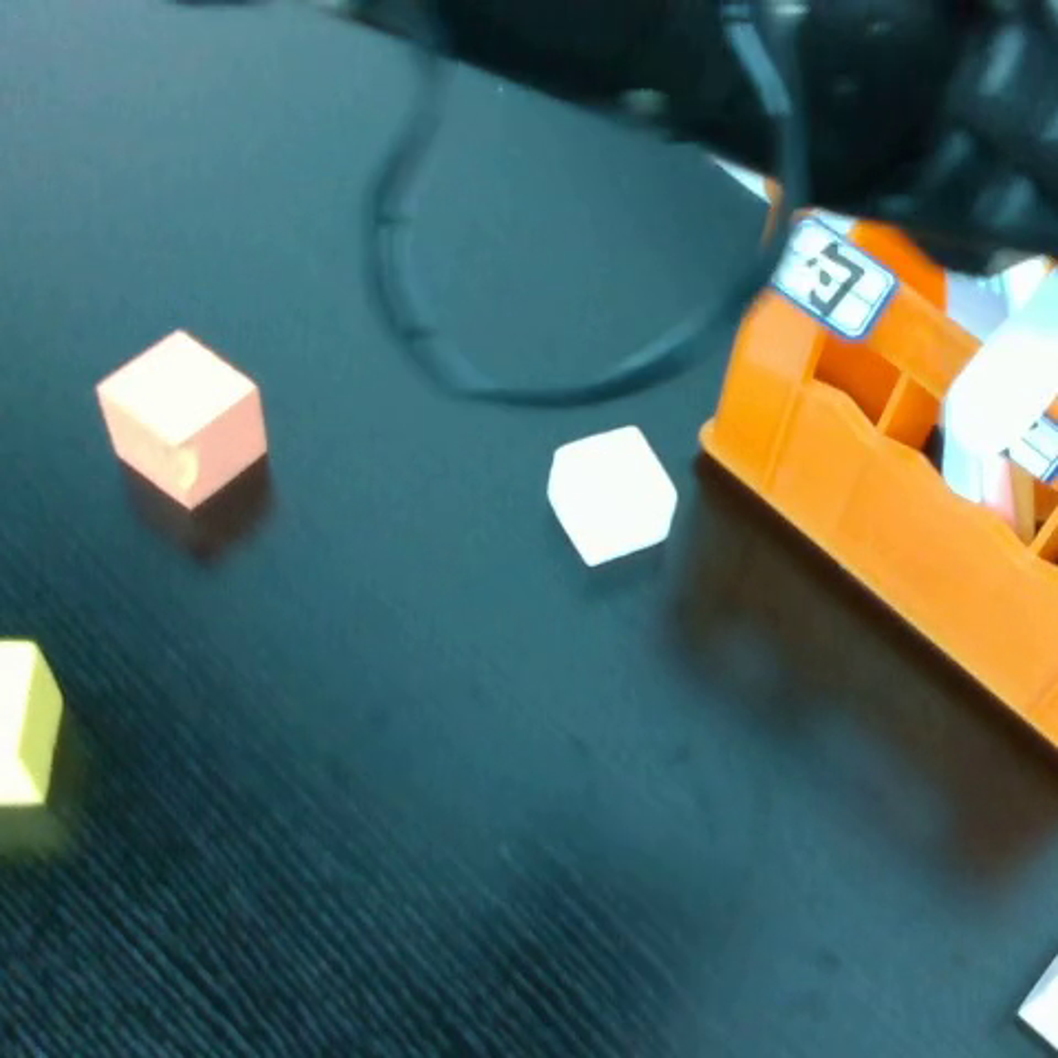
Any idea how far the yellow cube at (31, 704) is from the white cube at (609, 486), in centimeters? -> My estimate is 19.3 cm.
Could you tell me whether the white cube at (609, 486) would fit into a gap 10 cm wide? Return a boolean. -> true
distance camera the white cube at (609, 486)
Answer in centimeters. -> Around 47.2 cm.
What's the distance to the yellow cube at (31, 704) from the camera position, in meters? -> About 0.391 m.
